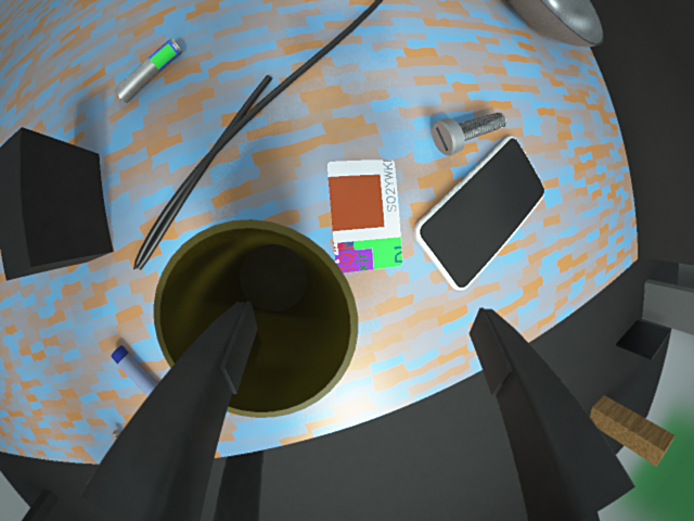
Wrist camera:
In camera coordinates, the bolt located at [453, 136] has a depth of 19.2 centimeters.
The camera sees the battery located at [148, 70] at a depth of 15.5 centimeters.
Along the camera's viewing axis, the marker located at [133, 370] is 18.3 centimeters out.
